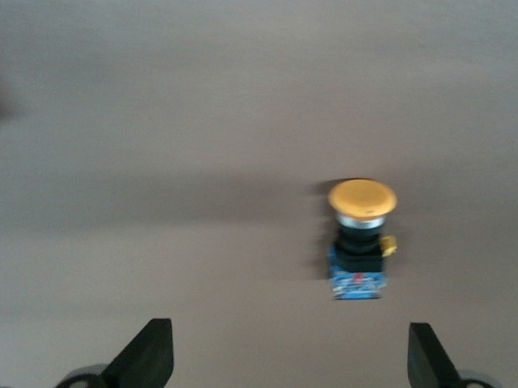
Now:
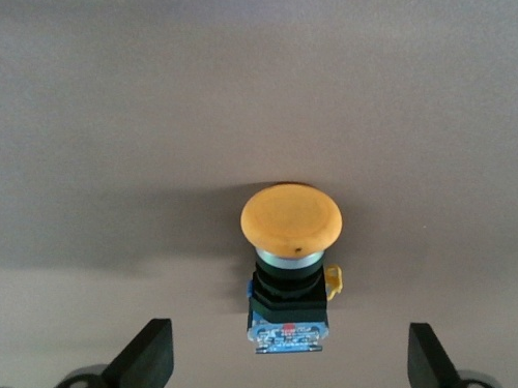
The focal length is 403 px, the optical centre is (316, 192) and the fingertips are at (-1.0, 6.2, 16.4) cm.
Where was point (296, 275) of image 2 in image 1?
[365, 234]
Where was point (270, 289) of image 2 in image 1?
[346, 245]
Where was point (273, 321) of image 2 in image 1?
[347, 270]
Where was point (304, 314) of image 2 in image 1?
[368, 265]
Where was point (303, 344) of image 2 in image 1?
[367, 291]
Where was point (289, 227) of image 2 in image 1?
[362, 200]
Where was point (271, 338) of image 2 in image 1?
[345, 286]
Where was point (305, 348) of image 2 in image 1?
[368, 295]
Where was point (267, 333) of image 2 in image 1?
[343, 281]
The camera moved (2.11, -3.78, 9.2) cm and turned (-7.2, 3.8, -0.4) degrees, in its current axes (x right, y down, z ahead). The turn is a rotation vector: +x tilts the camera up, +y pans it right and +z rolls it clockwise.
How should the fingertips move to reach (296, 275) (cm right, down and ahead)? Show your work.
Match in image 1: (365, 234)
Lens distortion: small
With the camera's turn undone = (365, 234) rotated by (7.2, -3.8, 0.4) degrees = (338, 183)
Shift in y = 183 - 275 = -92 px
Pixels from centre = 183 - 192 = -9 px
Depth = (focal length * move down - pixels from centre * move ahead) / shift = (403 * (-3.78) - (-9) * 9.2) / (-92) = (-1523.34 - (-82.8)) / (-92) = -1440.54 / (-92) = 15.7 cm
Right of the camera = (x - centre x) * depth / focal length = (296 - 316) * 15.7 / 403 = -0.8 cm
Down from the camera = (y - centre y) * depth / focal length = (275 - 192) * 15.7 / 403 = 3.2 cm
From the fingertips = (right, down, depth) - fingertips = (-0.8, 3.2, 15.7) - (-1.0, 6.2, 16.4) = (0.2, -3.0, -0.7) cm
Between the fingers? no
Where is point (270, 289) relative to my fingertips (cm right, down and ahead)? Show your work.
Match in image 1: (346, 245)
Lens distortion: small
With the camera's turn undone = (346, 245) rotated by (7.2, -3.8, 0.4) degrees = (319, 194)
Shift in y = 194 - 289 = -95 px
Pixels from centre = 194 - 192 = 2 px
Depth = (focal length * move down - pixels from centre * move ahead) / shift = (403 * (-3.78) - 2 * 9.2) / (-95) = (-1523.34 - 18.4) / (-95) = -1541.74 / (-95) = 16.2 cm
Right of the camera = (x - centre x) * depth / focal length = (270 - 316) * 16.2 / 403 = -1.8 cm
Down from the camera = (y - centre y) * depth / focal length = (289 - 192) * 16.2 / 403 = 3.9 cm
From the fingertips = (right, down, depth) - fingertips = (-1.8, 3.9, 16.2) - (-1.0, 6.2, 16.4) = (-0.8, -2.3, -0.2) cm
Between the fingers? no
